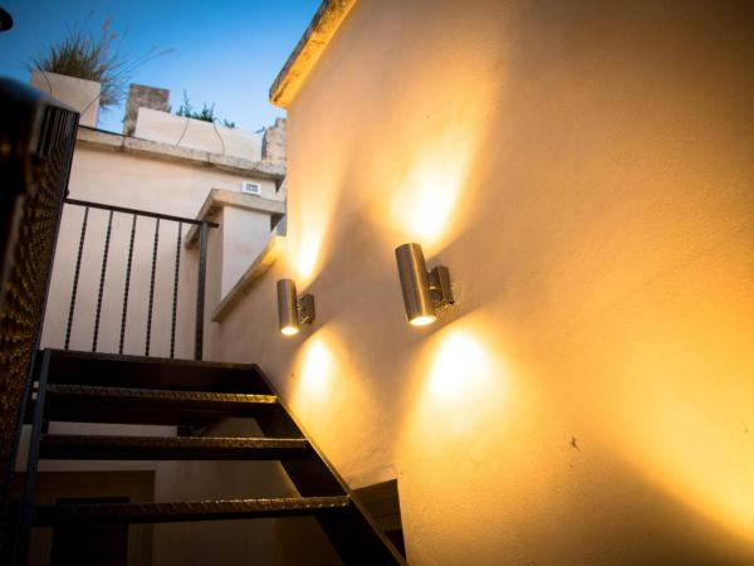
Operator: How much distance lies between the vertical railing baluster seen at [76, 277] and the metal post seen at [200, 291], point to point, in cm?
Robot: Approximately 76.4 centimetres
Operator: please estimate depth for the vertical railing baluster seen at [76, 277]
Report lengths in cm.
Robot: Approximately 437.0 centimetres
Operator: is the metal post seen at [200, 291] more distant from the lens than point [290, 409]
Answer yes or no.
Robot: Yes
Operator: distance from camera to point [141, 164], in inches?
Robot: Approximately 235.4 inches
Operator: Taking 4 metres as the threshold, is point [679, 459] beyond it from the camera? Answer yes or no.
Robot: No
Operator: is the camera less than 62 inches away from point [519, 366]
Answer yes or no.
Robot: No
